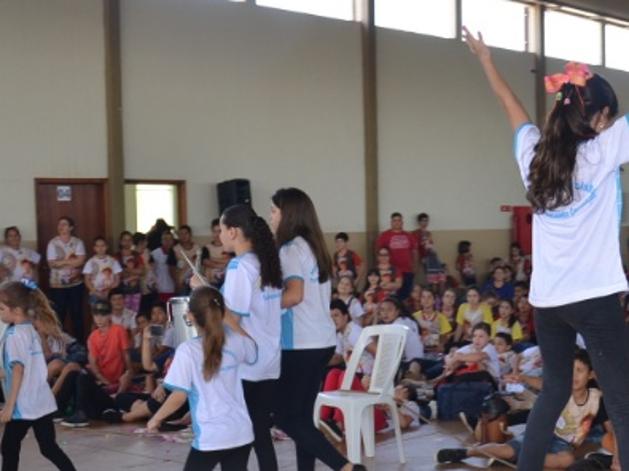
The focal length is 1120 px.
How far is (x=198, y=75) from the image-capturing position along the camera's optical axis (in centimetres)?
1283

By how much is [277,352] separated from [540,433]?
2059 millimetres

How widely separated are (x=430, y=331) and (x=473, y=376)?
197 cm

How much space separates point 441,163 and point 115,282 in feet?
19.0

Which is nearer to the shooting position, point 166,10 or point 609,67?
point 166,10

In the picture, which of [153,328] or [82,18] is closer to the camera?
[153,328]

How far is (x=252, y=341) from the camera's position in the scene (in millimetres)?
4897

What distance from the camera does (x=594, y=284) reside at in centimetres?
320

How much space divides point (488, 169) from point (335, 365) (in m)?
8.42

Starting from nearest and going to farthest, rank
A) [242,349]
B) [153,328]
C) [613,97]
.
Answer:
1. [613,97]
2. [242,349]
3. [153,328]

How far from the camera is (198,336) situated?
4690 millimetres

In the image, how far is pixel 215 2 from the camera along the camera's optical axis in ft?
42.5

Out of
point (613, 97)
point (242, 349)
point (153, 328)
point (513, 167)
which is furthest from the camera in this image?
point (513, 167)

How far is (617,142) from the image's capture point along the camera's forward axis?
10.5 ft

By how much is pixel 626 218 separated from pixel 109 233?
33.0ft

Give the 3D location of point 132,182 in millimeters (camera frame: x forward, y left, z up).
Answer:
(12366, 1911, 559)

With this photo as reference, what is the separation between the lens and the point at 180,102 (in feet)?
41.6

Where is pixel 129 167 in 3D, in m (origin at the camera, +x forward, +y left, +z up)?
(12.30, 1.93, 0.71)

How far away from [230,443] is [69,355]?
228 inches

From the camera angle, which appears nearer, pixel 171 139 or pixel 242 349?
pixel 242 349

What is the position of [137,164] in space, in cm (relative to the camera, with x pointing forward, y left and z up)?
(1236, 186, 75)

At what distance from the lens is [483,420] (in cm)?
717

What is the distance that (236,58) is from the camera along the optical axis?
1322 cm
